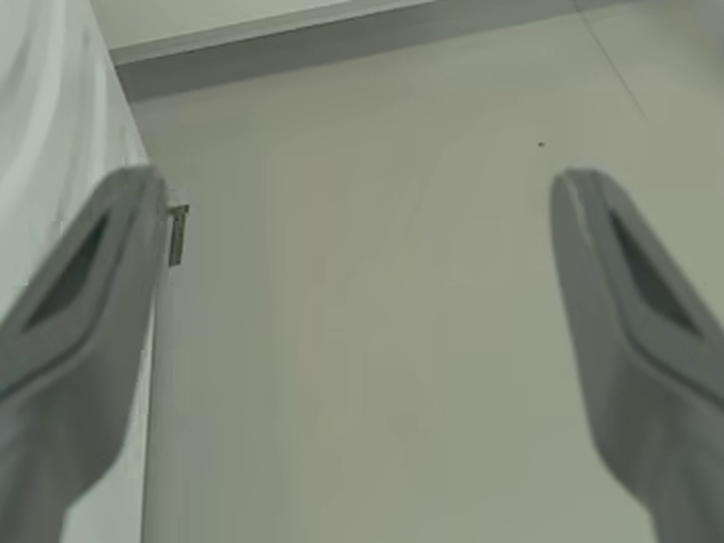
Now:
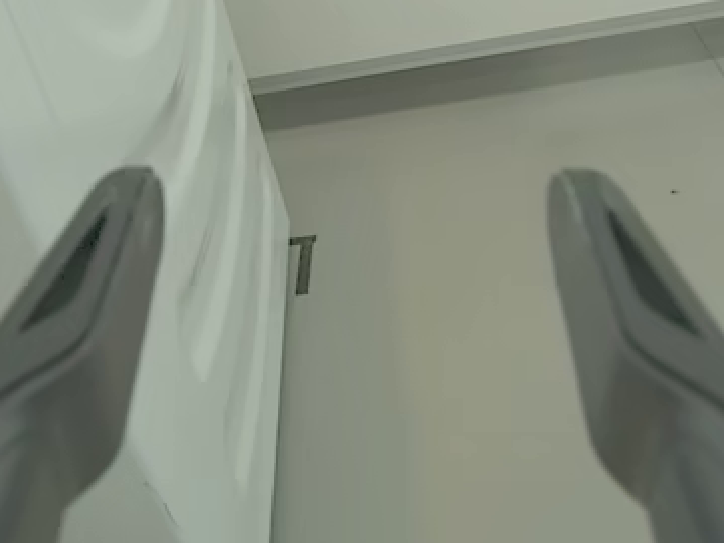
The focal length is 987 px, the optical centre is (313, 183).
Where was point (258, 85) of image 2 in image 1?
[121, 55]
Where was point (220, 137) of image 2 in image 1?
[75, 111]
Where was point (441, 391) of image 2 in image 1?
[316, 356]
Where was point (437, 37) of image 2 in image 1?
out of view
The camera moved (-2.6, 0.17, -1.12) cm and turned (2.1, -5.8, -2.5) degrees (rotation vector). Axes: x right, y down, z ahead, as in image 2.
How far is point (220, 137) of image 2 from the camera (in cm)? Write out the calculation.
Same point in image 1: (75, 111)
Lens distortion: small
With the camera's turn undone = (75, 111) rotated by (-2.1, 5.8, 2.5) degrees = (181, 140)
Shift in x = 181 − 220 = -39 px
Pixels from centre = 181 − 313 = -132 px
Depth = (focal length × move right − pixels from centre × move ahead) / shift = (987 × (-2.6) − (-132) × (-1.12)) / (-39) = (-2566.2 − 147.84) / (-39) = -2714.04 / (-39) = 69.6 cm
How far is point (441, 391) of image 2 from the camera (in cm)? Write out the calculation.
Same point in image 1: (316, 356)
Lens distortion: small
With the camera's turn undone = (316, 356) rotated by (-2.1, 5.8, 2.5) degrees = (408, 397)
Shift in x = 408 − 441 = -33 px
Pixels from centre = 408 − 313 = 95 px
Depth = (focal length × move right − pixels from centre × move ahead) / shift = (987 × (-2.6) − 95 × (-1.12)) / (-33) = (-2566.2 − (-106.4)) / (-33) = -2459.8 / (-33) = 74.5 cm
